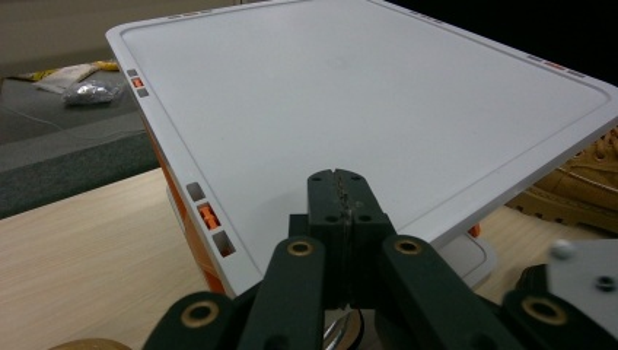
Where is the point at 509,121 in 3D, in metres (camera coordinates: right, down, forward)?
(0.103, -0.027, 0.161)

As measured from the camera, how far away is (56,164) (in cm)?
126.0

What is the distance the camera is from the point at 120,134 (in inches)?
55.29

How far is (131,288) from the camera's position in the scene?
26.6 centimetres

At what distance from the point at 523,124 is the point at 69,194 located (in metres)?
1.402

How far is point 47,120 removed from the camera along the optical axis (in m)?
1.468

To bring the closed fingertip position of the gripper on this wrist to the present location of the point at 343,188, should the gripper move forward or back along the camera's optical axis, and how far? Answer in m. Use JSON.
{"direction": "back", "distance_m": 0.021}

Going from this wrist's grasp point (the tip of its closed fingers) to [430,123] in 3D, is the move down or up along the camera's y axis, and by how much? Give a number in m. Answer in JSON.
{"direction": "up", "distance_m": 0.034}

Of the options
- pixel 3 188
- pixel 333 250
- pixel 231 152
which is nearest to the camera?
pixel 333 250

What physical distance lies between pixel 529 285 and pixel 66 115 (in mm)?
1857

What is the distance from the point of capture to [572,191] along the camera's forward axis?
0.308 meters

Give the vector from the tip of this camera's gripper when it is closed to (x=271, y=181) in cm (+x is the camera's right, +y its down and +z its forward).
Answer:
(-2.4, -0.5, 0.8)

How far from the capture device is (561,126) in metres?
0.158

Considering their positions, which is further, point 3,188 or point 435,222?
point 3,188

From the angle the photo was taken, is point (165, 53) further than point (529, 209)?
No

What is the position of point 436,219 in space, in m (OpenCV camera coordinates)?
(0.039, 0.014, 0.097)

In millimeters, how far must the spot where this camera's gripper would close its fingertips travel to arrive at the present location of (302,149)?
35

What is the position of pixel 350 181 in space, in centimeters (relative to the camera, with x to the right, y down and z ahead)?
(1.3, 0.2, 9.6)

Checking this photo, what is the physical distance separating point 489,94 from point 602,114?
0.054 m

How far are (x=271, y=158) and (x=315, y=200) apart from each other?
0.177 ft

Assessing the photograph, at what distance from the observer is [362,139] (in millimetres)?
148

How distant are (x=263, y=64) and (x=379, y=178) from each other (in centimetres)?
11.9

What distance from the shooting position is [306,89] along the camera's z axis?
0.179m

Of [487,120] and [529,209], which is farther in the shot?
[529,209]

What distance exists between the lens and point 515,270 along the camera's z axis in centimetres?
29.5

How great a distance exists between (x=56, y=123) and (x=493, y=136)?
1.824 m

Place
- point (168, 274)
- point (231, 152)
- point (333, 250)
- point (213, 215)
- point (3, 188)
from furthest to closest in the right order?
point (3, 188) → point (168, 274) → point (231, 152) → point (213, 215) → point (333, 250)
